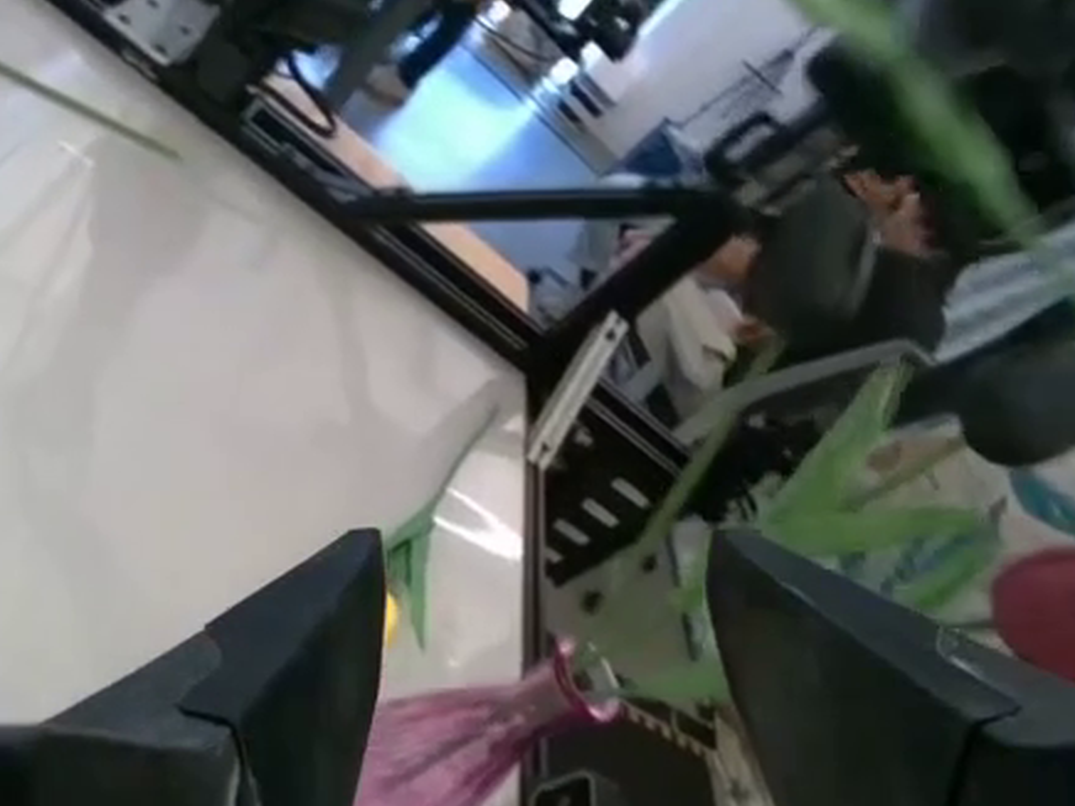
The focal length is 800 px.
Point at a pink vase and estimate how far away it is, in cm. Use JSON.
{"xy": [452, 738], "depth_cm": 34.1}
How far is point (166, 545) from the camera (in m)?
0.387
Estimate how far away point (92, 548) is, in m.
0.359
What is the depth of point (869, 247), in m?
0.228
